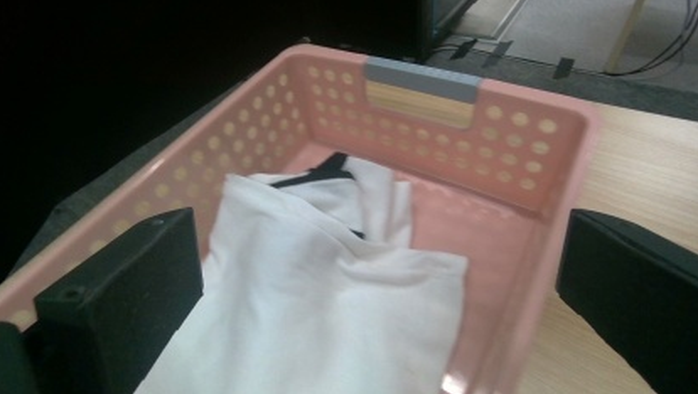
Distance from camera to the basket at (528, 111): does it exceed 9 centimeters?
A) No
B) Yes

B

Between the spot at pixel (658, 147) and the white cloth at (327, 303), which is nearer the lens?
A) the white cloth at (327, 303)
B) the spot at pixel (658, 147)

A

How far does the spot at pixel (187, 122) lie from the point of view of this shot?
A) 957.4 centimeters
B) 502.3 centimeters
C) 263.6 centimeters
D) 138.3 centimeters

D

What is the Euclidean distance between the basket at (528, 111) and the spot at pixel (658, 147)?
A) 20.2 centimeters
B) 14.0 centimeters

B

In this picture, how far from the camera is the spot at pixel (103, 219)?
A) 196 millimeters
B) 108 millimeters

A

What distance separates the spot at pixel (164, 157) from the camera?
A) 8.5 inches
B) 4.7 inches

A

